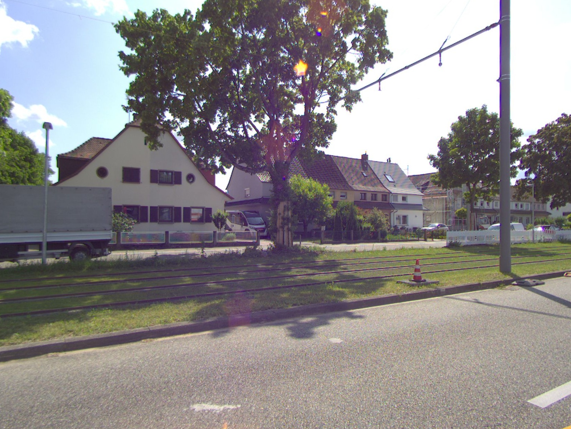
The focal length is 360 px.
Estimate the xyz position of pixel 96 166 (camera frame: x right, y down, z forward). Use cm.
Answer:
(-1378, -334, 2556)

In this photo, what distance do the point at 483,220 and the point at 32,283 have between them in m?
54.5

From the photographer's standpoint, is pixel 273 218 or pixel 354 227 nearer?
pixel 273 218

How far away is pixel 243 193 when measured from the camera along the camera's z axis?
4096cm

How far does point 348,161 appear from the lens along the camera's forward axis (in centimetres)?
4912

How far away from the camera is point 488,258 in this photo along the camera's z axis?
1551 centimetres

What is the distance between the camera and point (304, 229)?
36.7 metres

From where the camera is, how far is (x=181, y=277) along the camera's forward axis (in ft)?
32.2

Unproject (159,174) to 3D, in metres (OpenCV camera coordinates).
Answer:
(-12.27, -3.73, 34.46)

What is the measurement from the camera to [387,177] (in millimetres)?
50375

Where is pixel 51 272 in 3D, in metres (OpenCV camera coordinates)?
(-6.92, 1.64, 10.33)

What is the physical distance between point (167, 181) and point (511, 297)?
82.8 feet

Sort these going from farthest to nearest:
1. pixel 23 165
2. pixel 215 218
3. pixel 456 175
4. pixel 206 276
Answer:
pixel 23 165 > pixel 215 218 > pixel 456 175 > pixel 206 276

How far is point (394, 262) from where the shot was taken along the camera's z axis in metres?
13.7

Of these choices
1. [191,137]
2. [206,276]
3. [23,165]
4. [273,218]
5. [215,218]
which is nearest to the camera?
[206,276]

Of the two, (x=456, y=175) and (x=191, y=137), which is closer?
(x=191, y=137)

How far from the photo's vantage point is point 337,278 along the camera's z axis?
9617 mm

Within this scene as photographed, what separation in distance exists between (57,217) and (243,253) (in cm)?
700

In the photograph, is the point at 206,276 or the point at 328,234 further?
the point at 328,234

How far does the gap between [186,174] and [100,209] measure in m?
17.8

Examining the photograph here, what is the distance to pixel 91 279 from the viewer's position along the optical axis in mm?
9089

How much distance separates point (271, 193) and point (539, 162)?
3089 cm

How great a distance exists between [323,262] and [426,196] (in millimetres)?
48266
